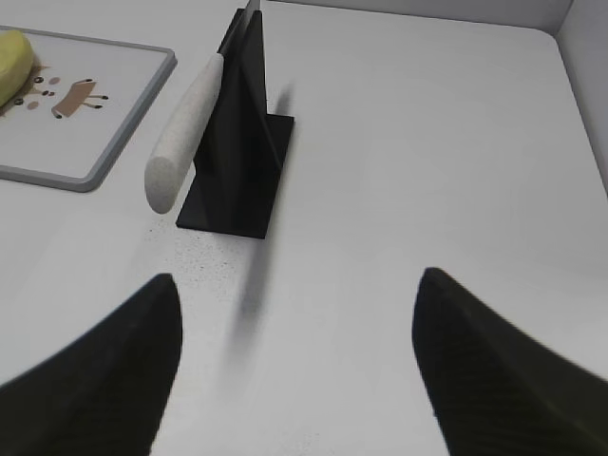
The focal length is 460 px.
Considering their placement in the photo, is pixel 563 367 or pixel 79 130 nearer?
pixel 563 367

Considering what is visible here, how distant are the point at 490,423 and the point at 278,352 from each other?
27.1 centimetres

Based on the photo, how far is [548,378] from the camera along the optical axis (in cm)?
7.3

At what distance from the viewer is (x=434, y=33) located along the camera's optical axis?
0.60 m

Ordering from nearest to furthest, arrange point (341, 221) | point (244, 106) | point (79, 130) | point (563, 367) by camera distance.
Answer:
point (563, 367)
point (244, 106)
point (341, 221)
point (79, 130)

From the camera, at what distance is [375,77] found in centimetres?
54.3

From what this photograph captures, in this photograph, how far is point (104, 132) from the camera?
18.45 inches

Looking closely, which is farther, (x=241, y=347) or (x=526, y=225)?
(x=526, y=225)

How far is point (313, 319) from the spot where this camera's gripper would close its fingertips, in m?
0.24

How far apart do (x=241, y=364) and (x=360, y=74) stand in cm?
36.0

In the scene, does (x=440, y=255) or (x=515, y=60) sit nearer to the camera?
(x=440, y=255)

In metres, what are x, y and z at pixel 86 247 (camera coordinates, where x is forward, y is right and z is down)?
(0.391, -0.182, 0.031)

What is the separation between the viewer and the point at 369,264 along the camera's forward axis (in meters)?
0.39

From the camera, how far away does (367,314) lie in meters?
0.36

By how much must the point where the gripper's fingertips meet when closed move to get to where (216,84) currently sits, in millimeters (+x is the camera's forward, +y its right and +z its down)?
(188, -58, -109)

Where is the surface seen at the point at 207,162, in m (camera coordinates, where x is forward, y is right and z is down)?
(0.333, -0.070, -0.034)

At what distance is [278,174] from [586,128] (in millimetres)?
342

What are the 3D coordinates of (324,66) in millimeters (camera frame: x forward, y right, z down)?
(555, 22, -172)

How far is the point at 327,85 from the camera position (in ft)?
1.75

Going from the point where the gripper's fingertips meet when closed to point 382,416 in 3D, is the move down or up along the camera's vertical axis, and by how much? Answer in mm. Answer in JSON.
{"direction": "down", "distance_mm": 112}

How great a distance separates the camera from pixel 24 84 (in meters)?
0.51

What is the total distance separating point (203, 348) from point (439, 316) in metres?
0.27

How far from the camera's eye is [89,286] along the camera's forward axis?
0.37 metres

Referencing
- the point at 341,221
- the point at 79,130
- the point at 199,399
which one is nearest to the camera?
the point at 199,399

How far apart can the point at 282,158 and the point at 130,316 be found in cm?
36.9

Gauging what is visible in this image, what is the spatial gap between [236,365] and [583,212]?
0.33 metres

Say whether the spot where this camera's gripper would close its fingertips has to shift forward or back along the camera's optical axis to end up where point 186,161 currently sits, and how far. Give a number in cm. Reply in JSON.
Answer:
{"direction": "forward", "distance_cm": 14.1}
